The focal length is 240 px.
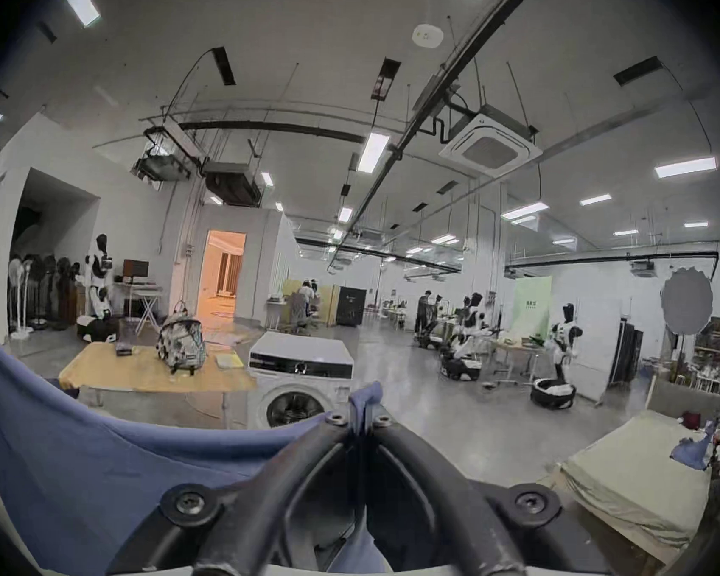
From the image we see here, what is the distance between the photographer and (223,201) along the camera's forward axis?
5679mm

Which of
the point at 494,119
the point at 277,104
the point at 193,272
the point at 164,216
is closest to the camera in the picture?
the point at 494,119

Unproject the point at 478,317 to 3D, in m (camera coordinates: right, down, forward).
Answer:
(2.021, 0.479, 3.784)

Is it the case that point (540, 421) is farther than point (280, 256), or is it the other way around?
point (280, 256)

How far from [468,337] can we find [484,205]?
4.325 m

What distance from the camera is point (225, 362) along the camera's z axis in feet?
3.886

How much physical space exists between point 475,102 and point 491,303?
500.5cm

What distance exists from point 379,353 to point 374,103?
5447 millimetres

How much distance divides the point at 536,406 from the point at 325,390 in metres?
3.286

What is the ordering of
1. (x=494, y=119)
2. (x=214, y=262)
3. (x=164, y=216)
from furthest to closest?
(x=214, y=262), (x=164, y=216), (x=494, y=119)

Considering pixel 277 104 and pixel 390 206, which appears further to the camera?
pixel 390 206

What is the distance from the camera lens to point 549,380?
2.778 meters

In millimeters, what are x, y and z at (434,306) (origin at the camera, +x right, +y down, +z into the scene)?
(2095, 509, 6587)

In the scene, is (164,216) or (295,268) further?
(295,268)

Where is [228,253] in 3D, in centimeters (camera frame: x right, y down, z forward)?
(-368.0, -101.3, 607.5)

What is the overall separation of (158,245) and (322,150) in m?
5.078

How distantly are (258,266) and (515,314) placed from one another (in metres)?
6.213

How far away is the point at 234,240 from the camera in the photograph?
6.023 metres

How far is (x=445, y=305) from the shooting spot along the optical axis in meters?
6.830

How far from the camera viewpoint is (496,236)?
6.160m

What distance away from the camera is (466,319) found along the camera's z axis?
4006 millimetres

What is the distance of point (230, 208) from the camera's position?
18.678 feet

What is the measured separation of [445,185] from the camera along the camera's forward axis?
23.683ft
